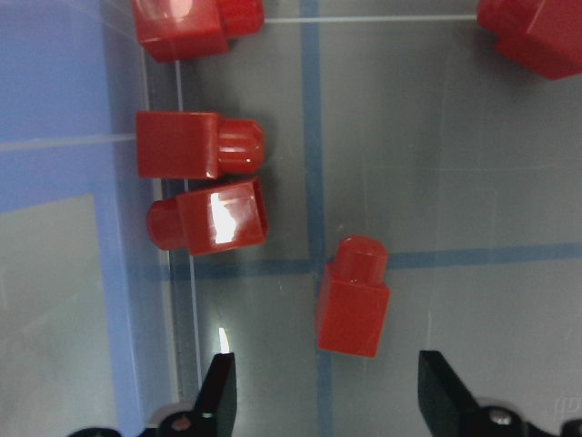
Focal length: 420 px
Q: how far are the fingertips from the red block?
It's 5.5 centimetres.
